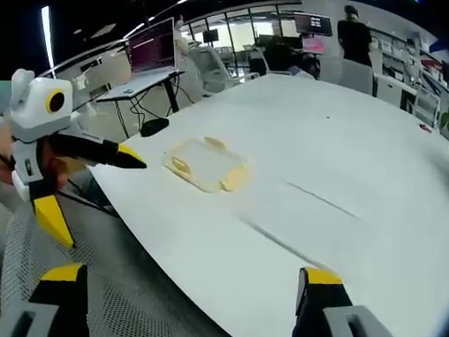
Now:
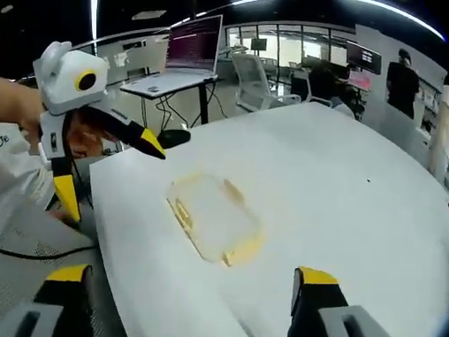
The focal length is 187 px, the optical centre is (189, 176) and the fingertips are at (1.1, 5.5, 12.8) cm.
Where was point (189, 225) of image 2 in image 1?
[187, 172]
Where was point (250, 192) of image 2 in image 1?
[230, 142]
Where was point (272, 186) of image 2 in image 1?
[247, 135]
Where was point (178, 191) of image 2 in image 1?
[172, 154]
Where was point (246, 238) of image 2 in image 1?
[234, 168]
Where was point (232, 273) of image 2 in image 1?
[232, 195]
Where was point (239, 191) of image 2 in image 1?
[220, 141]
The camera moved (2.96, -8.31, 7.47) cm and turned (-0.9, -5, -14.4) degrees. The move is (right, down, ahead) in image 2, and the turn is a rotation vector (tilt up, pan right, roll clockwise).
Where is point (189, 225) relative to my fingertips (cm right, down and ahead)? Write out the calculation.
Same point in image 1: (187, 172)
Lens distortion: small
Without the rotation = (187, 172) rotated by (0.9, 5, 14.4) degrees = (205, 171)
Shift in y = 171 - 225 = -54 px
Pixels from centre = 171 - 176 = -5 px
Depth = (focal length * move down - pixels from centre * move ahead) / shift = (187 * (-8.31) - (-5) * 7.47) / (-54) = (-1553.97 - (-37.35)) / (-54) = -1516.62 / (-54) = 28.1 cm
Right of the camera: about 0.1 cm
Down from the camera: about 7.6 cm
Offset = (right, down, depth) - fingertips = (0.1, 7.6, 28.1) - (1.1, 5.5, 12.8) = (-1.0, 2.1, 15.3) cm
Is that point where the fingertips would close? no
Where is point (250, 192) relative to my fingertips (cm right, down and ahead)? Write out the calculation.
Same point in image 1: (230, 142)
Lens distortion: small
Without the rotation = (230, 142) rotated by (0.9, 5, 14.4) degrees = (255, 152)
Shift in y = 152 - 192 = -40 px
Pixels from centre = 152 - 176 = -24 px
Depth = (focal length * move down - pixels from centre * move ahead) / shift = (187 * (-8.31) - (-24) * 7.47) / (-40) = (-1553.97 - (-179.28)) / (-40) = -1374.69 / (-40) = 34.4 cm
Right of the camera: about 11.8 cm
Down from the camera: about 3.1 cm
Offset = (right, down, depth) - fingertips = (11.8, 3.1, 34.4) - (1.1, 5.5, 12.8) = (10.7, -2.4, 21.6) cm
Is that point where the fingertips would close? no
